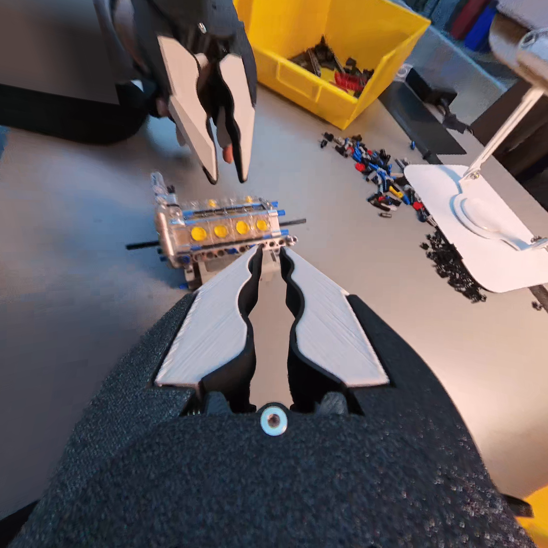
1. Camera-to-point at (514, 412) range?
8.6 inches
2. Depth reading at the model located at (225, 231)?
6.7 inches
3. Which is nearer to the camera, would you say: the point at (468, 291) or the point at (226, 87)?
the point at (226, 87)
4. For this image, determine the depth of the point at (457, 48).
136.0 inches
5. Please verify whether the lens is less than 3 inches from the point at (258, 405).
no
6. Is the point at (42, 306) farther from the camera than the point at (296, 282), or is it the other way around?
the point at (42, 306)
